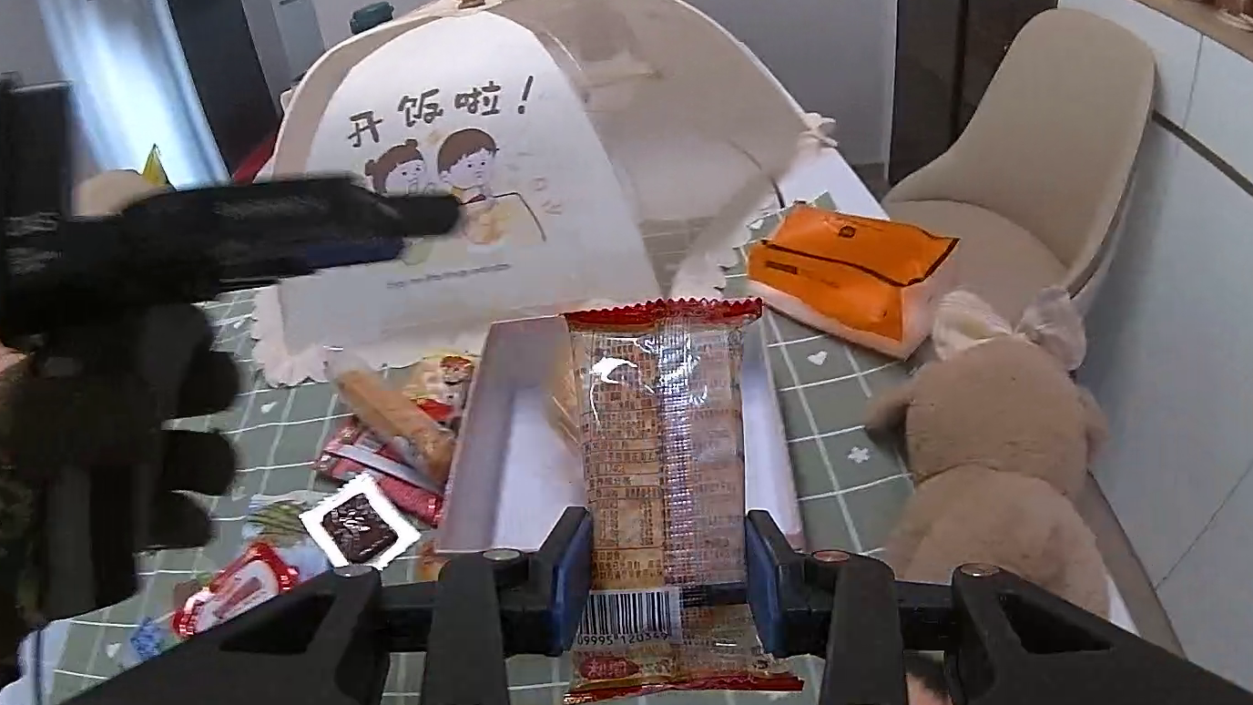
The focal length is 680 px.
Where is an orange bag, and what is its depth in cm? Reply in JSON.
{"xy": [866, 281], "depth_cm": 50.1}
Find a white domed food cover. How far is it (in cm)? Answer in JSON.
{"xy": [608, 137], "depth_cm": 56.6}
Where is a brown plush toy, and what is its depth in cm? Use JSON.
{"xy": [998, 425], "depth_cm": 34.2}
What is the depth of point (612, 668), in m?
0.12
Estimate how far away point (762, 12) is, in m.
1.91
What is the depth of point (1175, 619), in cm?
99.9
